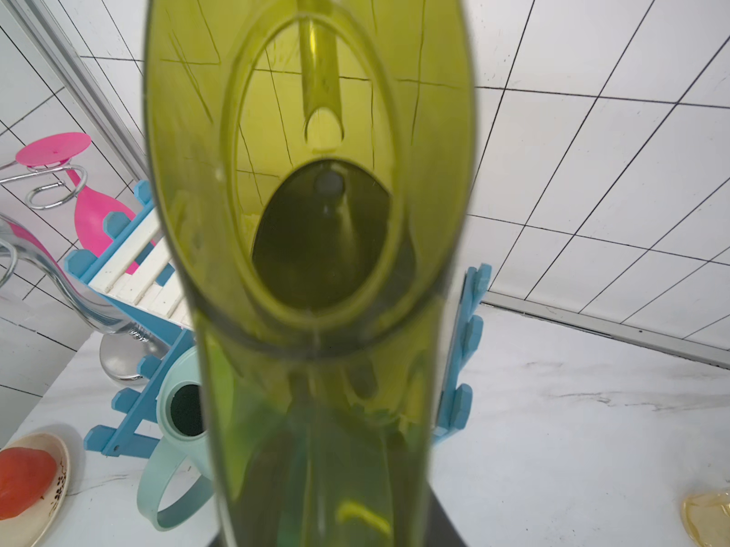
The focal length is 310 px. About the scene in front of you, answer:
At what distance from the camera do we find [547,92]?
0.303 metres

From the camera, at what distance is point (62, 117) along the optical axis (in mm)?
450

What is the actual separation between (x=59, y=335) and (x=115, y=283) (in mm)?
446

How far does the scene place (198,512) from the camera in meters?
0.372

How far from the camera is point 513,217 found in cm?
41.7

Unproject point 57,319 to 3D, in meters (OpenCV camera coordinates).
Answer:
(-0.538, 0.075, 0.493)

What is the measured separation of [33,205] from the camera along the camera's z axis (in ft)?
1.403

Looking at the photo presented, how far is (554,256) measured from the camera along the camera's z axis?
17.48 inches

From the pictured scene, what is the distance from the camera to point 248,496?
81 millimetres

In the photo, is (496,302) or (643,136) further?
(496,302)

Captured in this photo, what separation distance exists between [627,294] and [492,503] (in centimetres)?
32.3

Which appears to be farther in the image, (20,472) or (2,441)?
(2,441)

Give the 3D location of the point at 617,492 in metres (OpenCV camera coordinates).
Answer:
(0.297, 0.242, 0.387)

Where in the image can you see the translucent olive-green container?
(315, 237)

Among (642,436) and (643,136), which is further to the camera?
(642,436)

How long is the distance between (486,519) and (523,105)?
43.0cm

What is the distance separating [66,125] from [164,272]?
0.443m

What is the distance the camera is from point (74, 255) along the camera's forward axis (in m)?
0.227
